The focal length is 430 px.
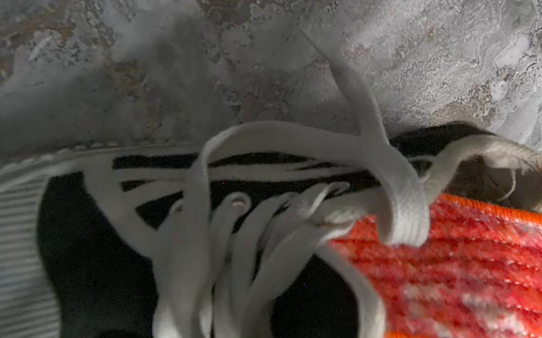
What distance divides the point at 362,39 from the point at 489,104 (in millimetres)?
100

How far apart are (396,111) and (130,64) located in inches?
5.01

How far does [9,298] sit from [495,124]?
246 millimetres

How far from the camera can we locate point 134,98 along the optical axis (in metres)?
0.18

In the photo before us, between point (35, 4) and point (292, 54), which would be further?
point (292, 54)

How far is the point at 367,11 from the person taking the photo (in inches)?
8.42

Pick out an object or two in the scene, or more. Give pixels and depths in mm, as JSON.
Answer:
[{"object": "red insole", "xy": [528, 297], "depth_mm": 146}]

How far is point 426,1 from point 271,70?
0.10 meters

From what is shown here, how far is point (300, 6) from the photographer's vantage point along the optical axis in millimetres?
201

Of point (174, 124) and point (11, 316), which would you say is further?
point (174, 124)

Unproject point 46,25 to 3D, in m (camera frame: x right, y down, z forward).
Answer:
(-0.076, -0.048, 0.169)

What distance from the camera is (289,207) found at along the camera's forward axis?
0.456 ft

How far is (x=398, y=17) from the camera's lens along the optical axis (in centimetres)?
22.0

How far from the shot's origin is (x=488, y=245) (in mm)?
151

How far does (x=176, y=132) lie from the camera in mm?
186

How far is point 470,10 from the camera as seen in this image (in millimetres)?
240

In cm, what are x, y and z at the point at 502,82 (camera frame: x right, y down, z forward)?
(14.8, -5.2, 25.1)

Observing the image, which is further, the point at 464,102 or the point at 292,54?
the point at 464,102
